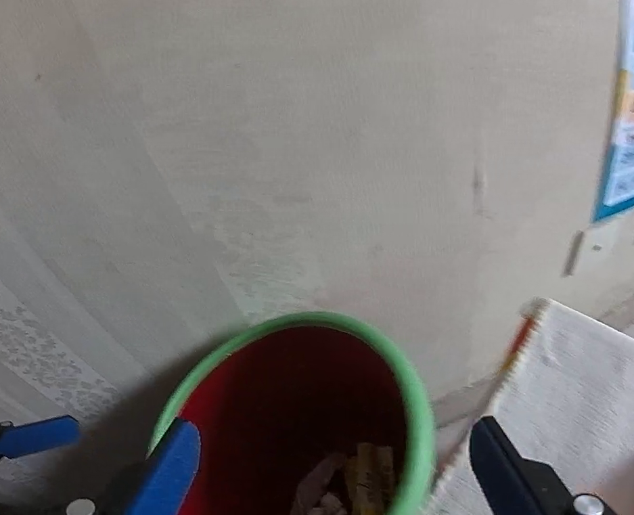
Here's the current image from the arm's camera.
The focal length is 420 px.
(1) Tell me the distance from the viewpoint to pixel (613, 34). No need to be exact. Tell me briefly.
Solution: Roughly 12 in.
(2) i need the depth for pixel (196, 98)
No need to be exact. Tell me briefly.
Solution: Approximately 10 in.
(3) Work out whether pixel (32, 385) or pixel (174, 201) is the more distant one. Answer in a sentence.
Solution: Pixel (32, 385) is the farther one.
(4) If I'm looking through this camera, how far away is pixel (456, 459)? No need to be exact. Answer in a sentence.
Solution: I'd estimate 11 in.
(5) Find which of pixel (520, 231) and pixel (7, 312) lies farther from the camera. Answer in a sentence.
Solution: It's pixel (520, 231).
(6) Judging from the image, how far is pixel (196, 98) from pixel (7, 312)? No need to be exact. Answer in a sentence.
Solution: It comes to 10 in.
